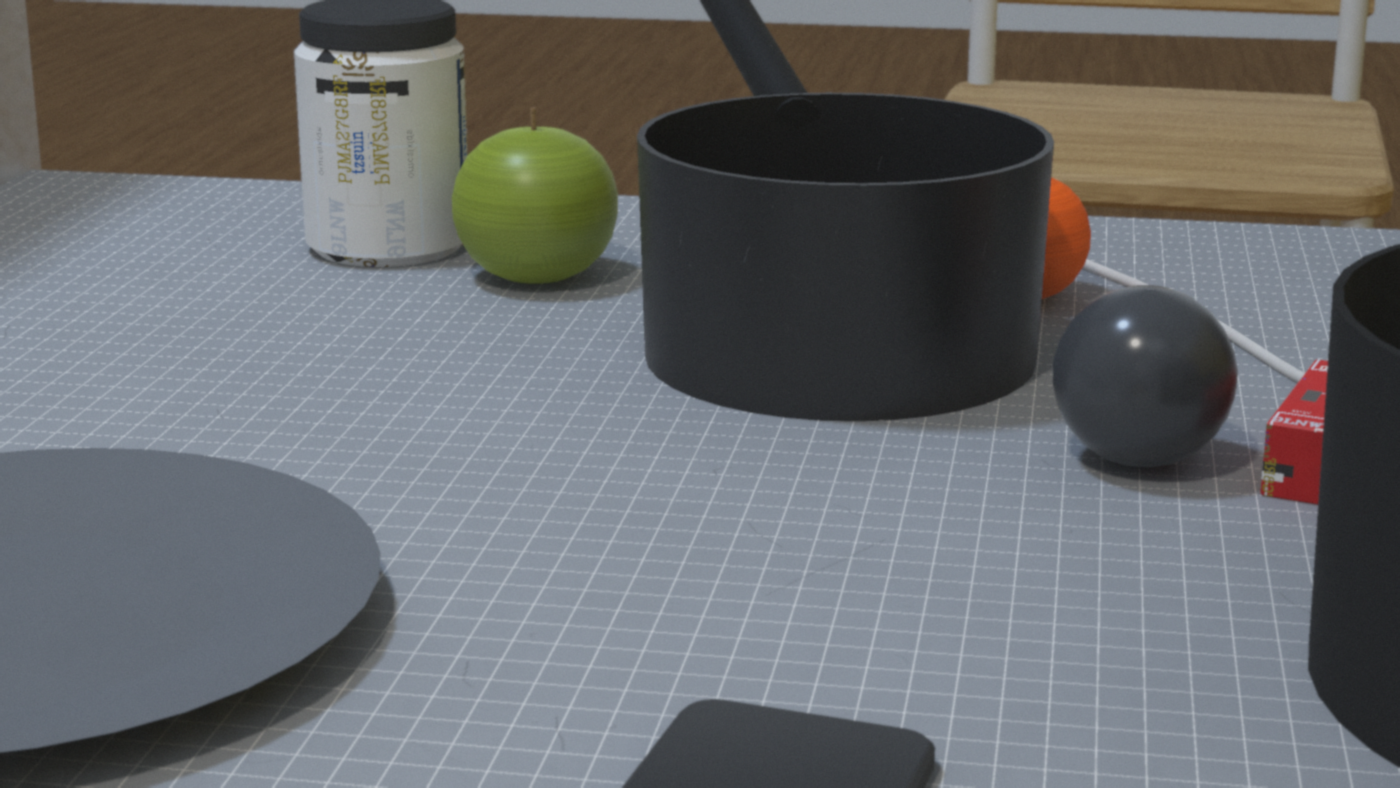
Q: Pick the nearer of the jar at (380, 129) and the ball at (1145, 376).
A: The ball
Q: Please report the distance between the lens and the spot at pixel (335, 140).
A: Roughly 107.3 cm
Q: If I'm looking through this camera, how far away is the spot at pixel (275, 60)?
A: Roughly 498.5 cm
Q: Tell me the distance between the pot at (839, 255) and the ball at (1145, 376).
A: Roughly 12.9 cm
